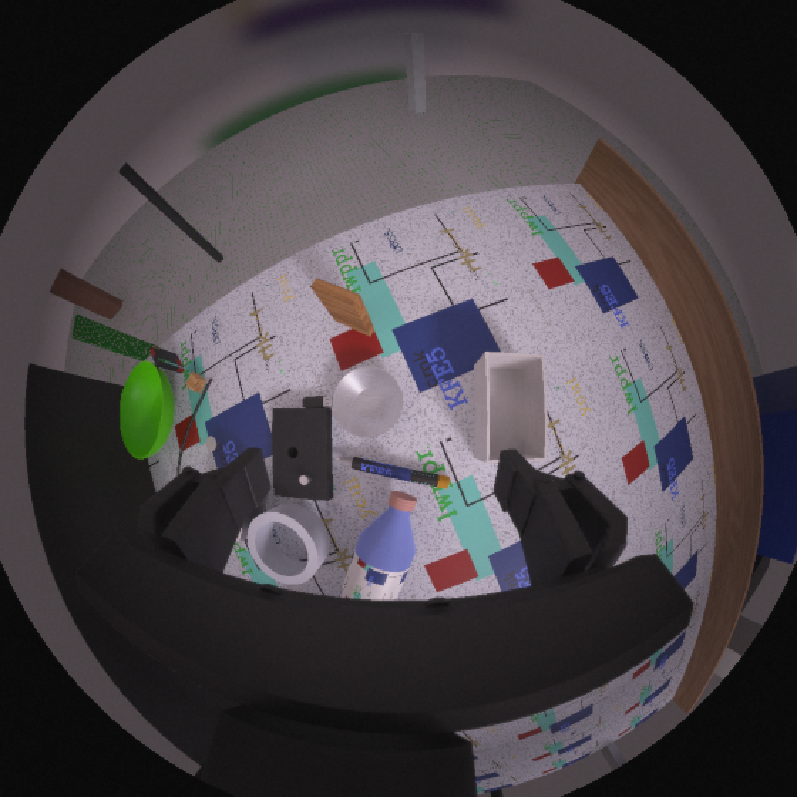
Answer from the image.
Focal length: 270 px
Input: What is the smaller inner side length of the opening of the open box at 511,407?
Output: 2.5 in
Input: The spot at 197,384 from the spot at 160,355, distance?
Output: 3.7 in
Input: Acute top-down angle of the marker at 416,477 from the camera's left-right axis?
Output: 12 deg
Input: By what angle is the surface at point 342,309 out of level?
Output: 90 deg
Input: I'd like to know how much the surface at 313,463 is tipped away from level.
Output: 0 deg
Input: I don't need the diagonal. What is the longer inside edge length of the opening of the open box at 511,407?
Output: 4.3 in
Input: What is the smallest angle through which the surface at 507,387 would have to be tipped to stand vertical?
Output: 90 deg
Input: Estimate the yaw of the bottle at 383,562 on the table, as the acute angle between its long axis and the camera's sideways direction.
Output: 72 deg
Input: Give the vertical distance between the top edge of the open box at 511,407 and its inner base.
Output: 2.3 in
